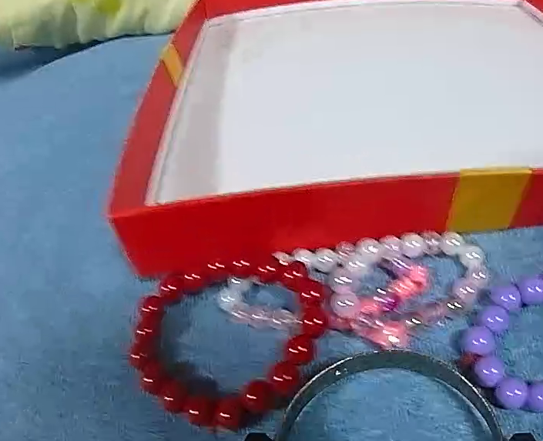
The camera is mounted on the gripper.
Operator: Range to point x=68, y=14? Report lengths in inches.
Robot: 14.2 in
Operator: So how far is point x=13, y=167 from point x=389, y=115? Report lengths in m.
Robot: 0.221 m
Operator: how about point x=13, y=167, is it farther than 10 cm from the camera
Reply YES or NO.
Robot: YES
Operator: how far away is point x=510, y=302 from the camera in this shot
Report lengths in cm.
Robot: 13.0 cm
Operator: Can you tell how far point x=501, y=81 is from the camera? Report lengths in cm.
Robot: 23.4 cm
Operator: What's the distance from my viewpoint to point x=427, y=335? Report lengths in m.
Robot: 0.134 m
